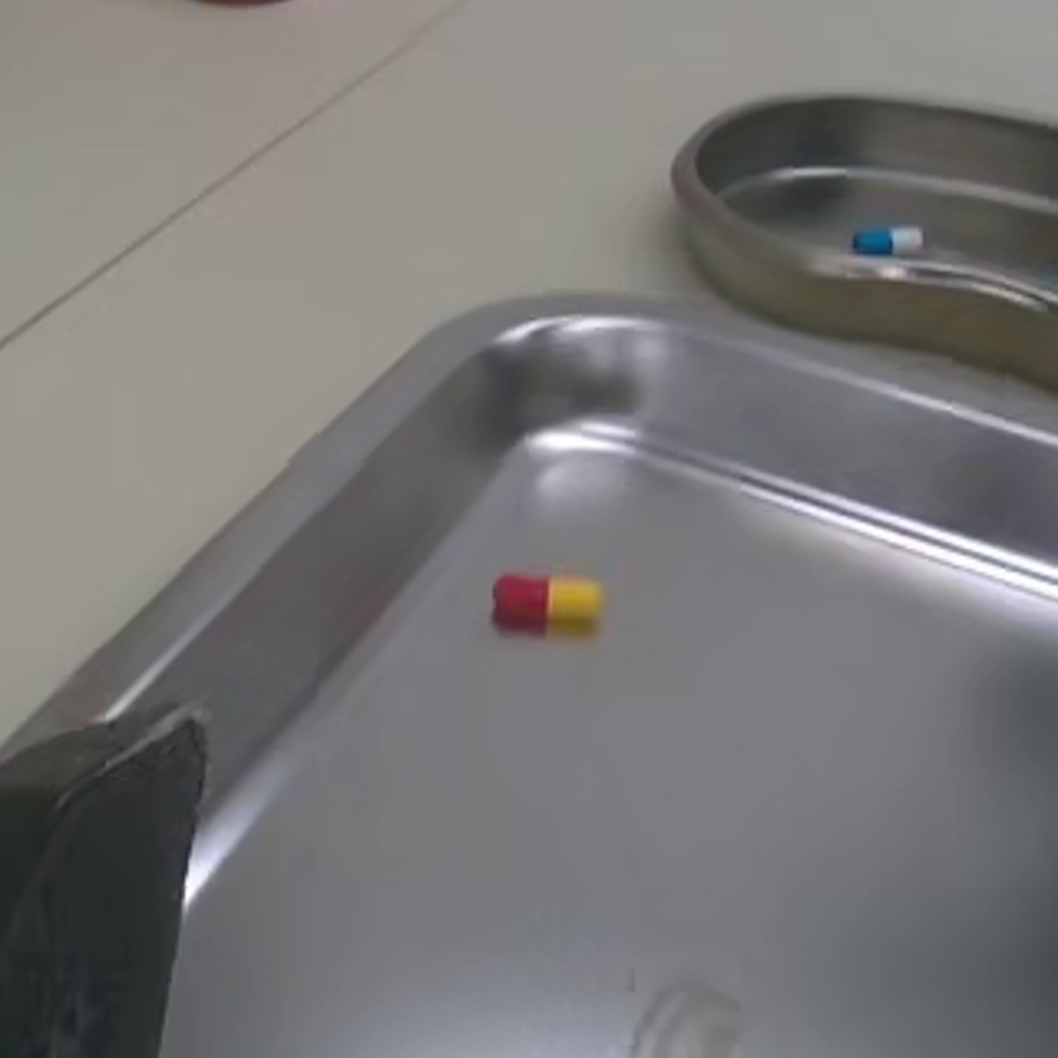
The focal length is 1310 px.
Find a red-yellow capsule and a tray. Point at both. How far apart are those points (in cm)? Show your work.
Red-yellow capsule: pixel (540, 606), depth ≈ 24.6 cm
Tray: pixel (1033, 209), depth ≈ 37.8 cm
Gap across the image ≈ 18.5 cm
Depth gap = 37.8 − 24.6 = 13.2 cm
Distance = √(gap across the image² + depth gap²) = √(18.5² + 13.2²) = 22.7 cm
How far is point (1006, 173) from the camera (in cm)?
37.9
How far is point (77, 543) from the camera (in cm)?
26.0
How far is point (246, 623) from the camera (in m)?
0.218
